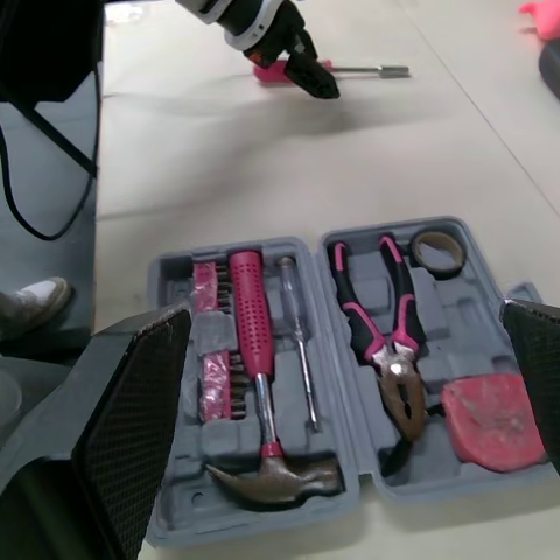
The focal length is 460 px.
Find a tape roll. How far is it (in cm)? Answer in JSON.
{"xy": [438, 247], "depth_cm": 36.4}
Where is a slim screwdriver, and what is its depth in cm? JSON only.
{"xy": [293, 308], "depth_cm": 32.8}
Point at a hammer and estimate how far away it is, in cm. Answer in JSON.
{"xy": [253, 349], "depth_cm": 30.4}
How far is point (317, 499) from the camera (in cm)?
24.9
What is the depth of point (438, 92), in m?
0.51
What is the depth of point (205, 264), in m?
0.35
